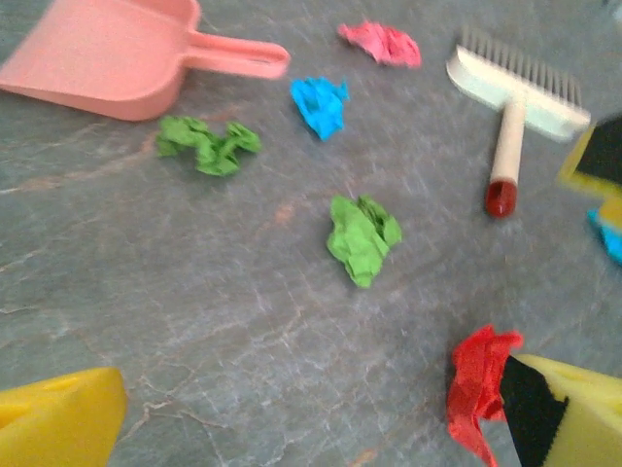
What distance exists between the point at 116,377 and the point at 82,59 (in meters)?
0.300

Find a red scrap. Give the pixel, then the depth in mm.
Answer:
(476, 385), 231 mm

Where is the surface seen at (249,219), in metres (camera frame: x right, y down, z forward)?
(-0.041, -0.011, 0.278)

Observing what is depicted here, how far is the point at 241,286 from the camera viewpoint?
10.06 inches

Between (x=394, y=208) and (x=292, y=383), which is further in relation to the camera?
(x=394, y=208)

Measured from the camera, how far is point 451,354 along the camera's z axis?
27.1 centimetres

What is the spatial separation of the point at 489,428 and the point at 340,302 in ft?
0.427

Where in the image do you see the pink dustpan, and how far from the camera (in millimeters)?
(107, 53), 308 millimeters

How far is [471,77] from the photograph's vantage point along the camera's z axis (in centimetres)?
38.9

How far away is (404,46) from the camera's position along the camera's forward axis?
0.364 metres

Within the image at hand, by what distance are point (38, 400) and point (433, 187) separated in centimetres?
31.8

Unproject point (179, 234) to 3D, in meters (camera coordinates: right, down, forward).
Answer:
(-0.086, 0.000, 0.260)

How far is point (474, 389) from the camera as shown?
23.0 cm

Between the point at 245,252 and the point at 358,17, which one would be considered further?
the point at 358,17

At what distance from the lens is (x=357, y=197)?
30.9 centimetres

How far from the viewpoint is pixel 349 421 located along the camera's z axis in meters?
0.236

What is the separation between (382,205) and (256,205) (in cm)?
10.3

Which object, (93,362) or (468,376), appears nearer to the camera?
(93,362)

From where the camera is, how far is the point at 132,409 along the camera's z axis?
211mm
